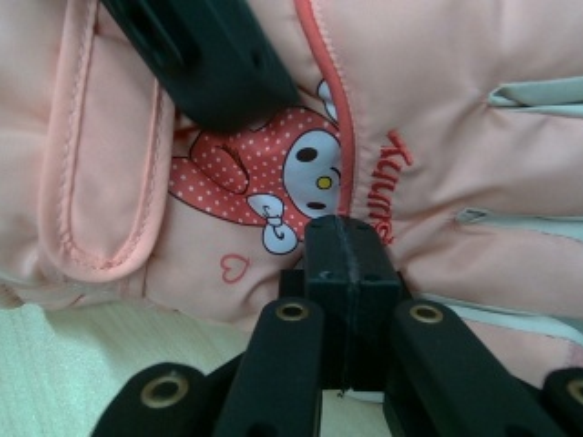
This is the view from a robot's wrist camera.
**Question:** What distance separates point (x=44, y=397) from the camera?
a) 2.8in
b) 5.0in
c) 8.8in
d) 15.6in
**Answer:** b) 5.0in

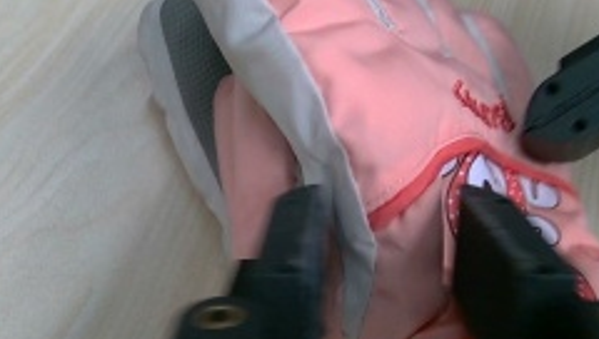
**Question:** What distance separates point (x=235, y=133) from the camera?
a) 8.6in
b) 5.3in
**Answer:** b) 5.3in

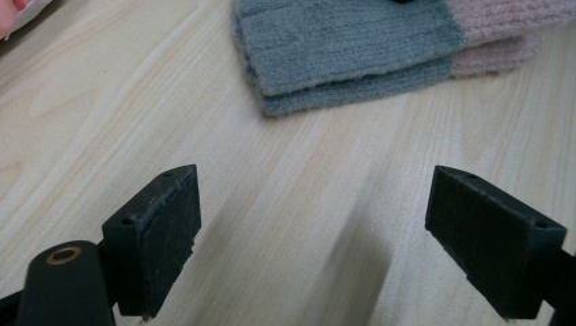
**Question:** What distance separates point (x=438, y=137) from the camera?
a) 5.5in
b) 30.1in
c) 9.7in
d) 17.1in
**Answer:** a) 5.5in

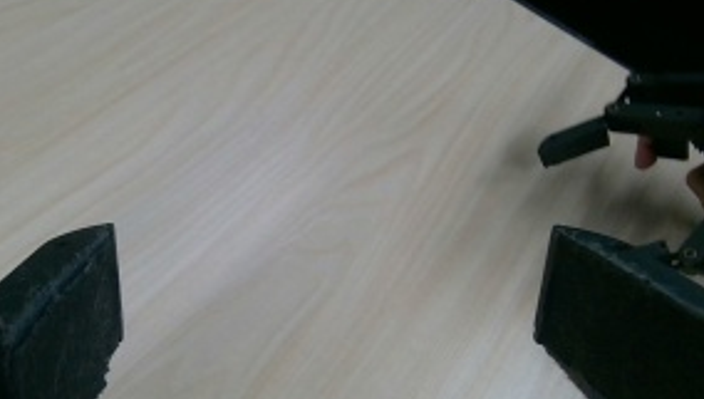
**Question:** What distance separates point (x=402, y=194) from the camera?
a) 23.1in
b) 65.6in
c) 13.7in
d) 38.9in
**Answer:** c) 13.7in

